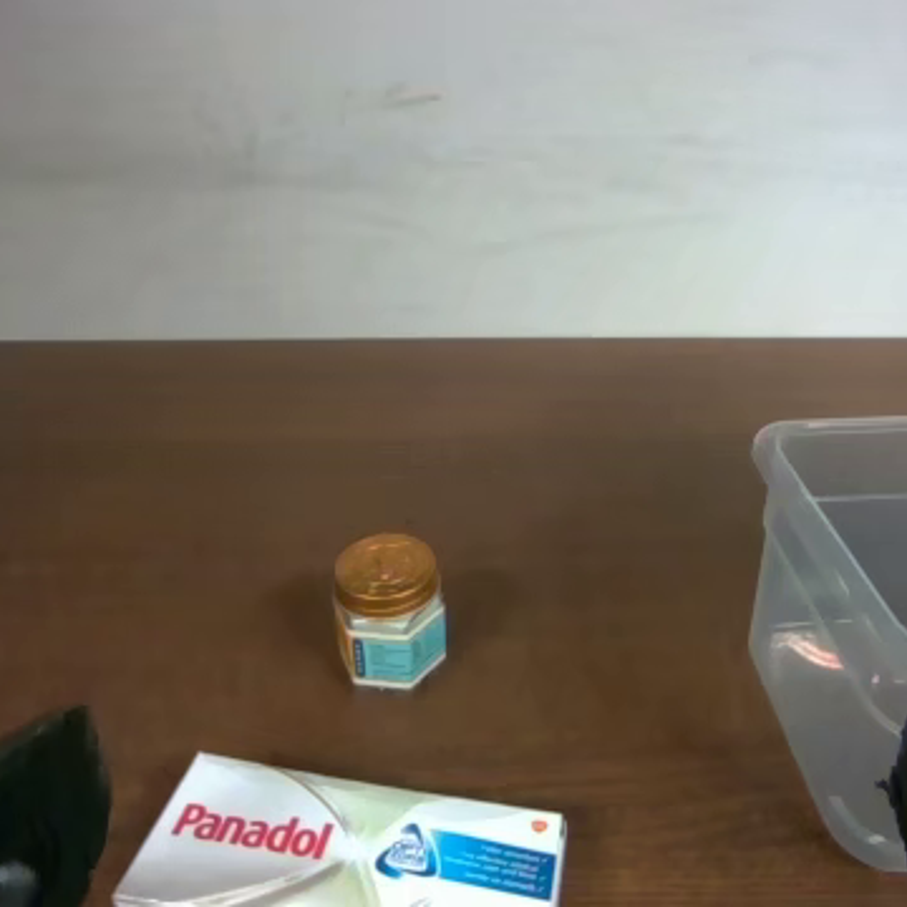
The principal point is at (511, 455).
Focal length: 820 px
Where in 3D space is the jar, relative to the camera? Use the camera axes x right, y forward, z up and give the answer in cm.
(-4.6, 30.9, -4.3)
